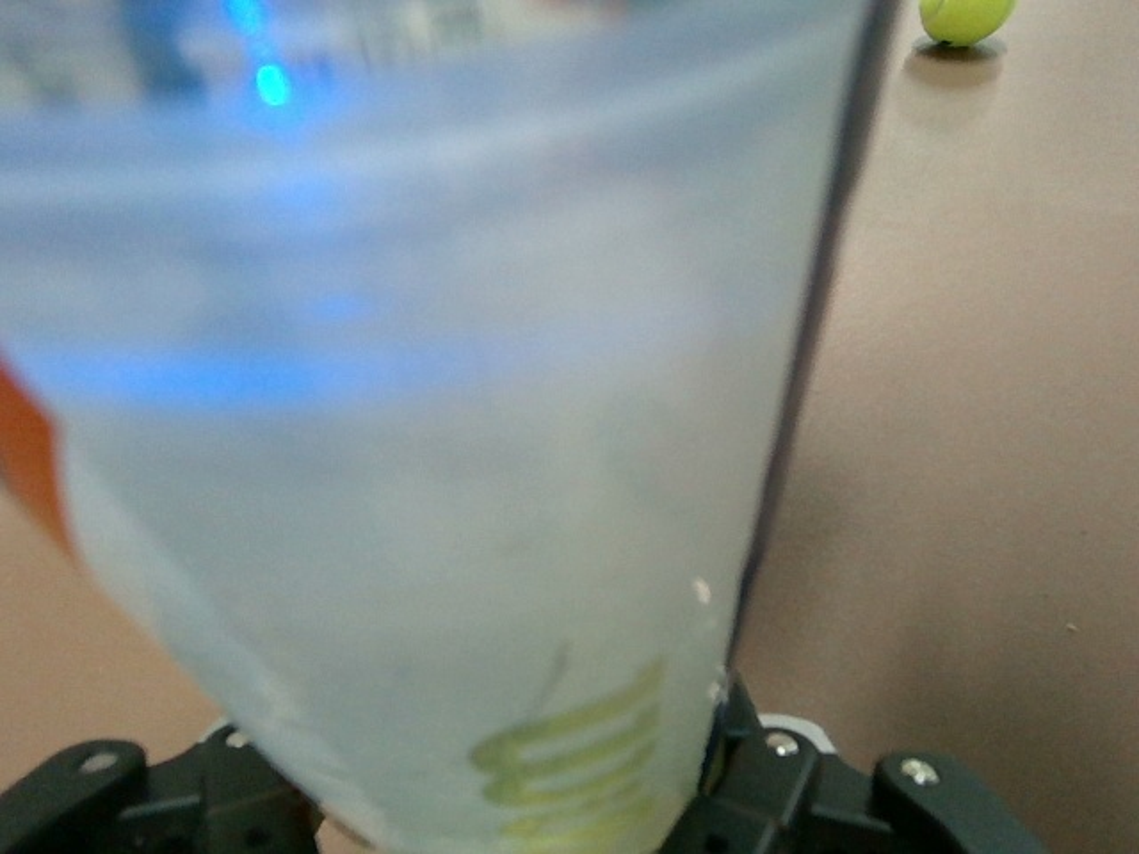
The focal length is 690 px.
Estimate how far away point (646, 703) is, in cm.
15.0
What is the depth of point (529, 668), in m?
0.159
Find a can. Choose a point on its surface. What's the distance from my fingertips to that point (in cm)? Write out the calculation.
Where the fingertips would meet: at (531, 695), depth ≈ 16.4 cm
Can: at (445, 408), depth ≈ 25.2 cm
Forward = object depth − fingertip depth = 25.2 − 16.4 = 8.8 cm
Right of the fingertips ≈ -3.7 cm
Down from the fingertips ≈ -7.2 cm
Distance = √(forward² + right² + down²) = √(8.8² + (-3.7)² + (-7.2)²) = 12.0 cm
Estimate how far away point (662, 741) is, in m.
0.149
